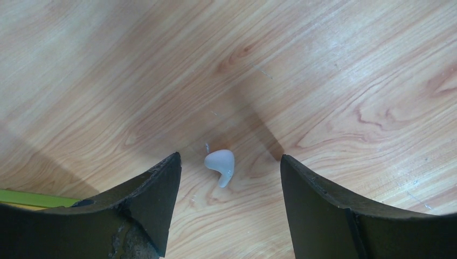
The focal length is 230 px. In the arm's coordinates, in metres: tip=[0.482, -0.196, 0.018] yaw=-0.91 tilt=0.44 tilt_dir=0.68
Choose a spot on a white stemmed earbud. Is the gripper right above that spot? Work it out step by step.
White stemmed earbud: pixel (219, 160)
Going straight down, the gripper lands at: (230, 159)
Gap right in the image ≈ -0.007 m
Gap up in the image ≈ 0.001 m
Image right, in the arm's axes = (cos(yaw), sin(yaw)) = (cos(-0.91), sin(-0.91)) = (0.614, -0.790)
Image up, in the arm's axes = (-sin(yaw), cos(yaw)) = (0.790, 0.614)
Move = gap right × image right + gap up × image up = -0.007 × (0.614, -0.790) + 0.001 × (0.790, 0.614) = (-0.004, 0.006) m
New position = tip + move = (0.482, -0.196) + (-0.004, 0.006) = (0.478, -0.190) m
Distance to move = √((-0.004)² + 0.006²) = 0.007 m
Lined up (within 0.02 m)? 0.007 < 0.02, so yes
